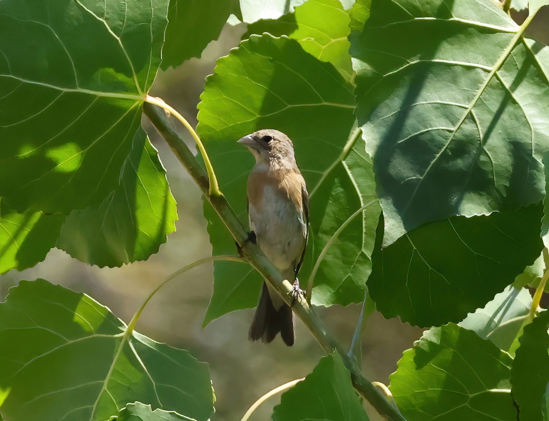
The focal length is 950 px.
Question: narrower than 1.6 cm, the perched bird at (x=276, y=224)?
[1] Yes
[2] No
Answer: [2] No

Question: depth from camera for the perched bird at (x=276, y=224)
[1] 29.5 cm
[2] 108.3 cm
[3] 56.5 cm
Answer: [3] 56.5 cm

Question: How long would the perched bird at (x=276, y=224) be if I held it up to a ruler?
[1] 2.6 cm
[2] 5.8 cm
[3] 12.7 cm
[4] 27.8 cm
Answer: [3] 12.7 cm

